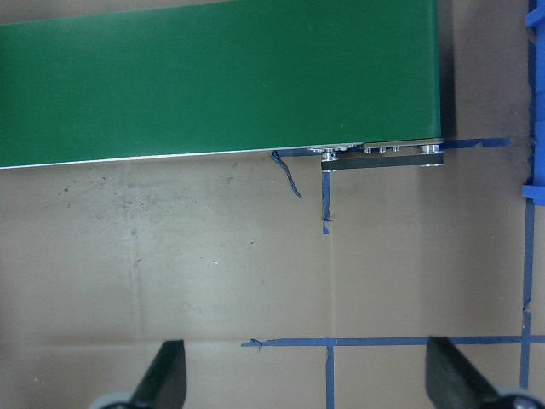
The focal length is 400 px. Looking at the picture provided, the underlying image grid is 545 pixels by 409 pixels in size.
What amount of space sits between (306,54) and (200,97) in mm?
115

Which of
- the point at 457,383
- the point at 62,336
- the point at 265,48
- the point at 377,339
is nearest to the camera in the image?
the point at 457,383

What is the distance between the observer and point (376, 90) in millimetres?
394

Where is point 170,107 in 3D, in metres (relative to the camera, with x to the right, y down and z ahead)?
(-0.108, -0.101, 0.412)

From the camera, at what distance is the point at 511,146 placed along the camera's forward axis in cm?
46.0

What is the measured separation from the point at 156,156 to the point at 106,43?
12.7 centimetres

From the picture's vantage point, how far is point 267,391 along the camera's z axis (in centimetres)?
51.5

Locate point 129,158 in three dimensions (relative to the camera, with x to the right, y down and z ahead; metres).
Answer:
(-0.153, -0.049, 0.421)

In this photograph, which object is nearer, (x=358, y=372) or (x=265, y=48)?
(x=265, y=48)

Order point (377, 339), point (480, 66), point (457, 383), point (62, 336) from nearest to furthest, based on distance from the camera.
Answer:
point (457, 383) → point (480, 66) → point (377, 339) → point (62, 336)

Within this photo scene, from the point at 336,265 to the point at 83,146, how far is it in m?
0.32

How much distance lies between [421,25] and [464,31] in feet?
0.33

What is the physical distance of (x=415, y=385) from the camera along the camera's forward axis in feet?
1.64

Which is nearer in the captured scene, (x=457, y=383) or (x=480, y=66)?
(x=457, y=383)

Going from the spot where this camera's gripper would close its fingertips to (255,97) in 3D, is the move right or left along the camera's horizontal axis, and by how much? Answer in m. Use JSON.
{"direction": "left", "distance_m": 0.030}

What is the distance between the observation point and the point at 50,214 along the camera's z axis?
1.676 ft

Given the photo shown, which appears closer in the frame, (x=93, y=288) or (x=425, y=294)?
(x=425, y=294)

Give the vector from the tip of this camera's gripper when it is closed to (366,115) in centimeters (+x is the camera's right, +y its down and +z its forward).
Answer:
(8.1, -14.7, 23.7)

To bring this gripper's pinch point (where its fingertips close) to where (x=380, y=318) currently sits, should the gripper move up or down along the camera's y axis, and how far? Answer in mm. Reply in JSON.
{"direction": "down", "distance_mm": 84}

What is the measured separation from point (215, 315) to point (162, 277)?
8.4 cm

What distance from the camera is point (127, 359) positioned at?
0.53 m

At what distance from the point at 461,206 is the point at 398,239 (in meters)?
0.08

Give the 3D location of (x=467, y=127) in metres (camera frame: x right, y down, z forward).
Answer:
(0.225, -0.090, 0.461)

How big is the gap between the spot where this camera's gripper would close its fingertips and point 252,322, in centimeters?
36.1

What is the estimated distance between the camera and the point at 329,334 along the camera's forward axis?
19.71 inches

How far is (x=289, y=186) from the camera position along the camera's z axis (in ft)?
1.59

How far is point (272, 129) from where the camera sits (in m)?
0.41
